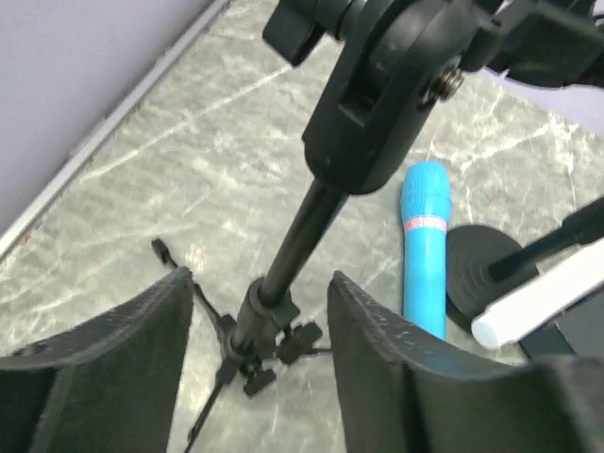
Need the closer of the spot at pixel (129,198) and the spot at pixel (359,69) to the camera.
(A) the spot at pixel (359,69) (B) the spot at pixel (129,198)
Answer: (A) the spot at pixel (359,69)
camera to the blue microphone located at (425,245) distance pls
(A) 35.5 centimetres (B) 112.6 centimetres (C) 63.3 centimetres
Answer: (A) 35.5 centimetres
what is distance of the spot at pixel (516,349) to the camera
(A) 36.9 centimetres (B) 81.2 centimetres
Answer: (A) 36.9 centimetres
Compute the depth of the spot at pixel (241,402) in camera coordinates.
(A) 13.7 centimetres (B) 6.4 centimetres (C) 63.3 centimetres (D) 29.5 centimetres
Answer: (D) 29.5 centimetres
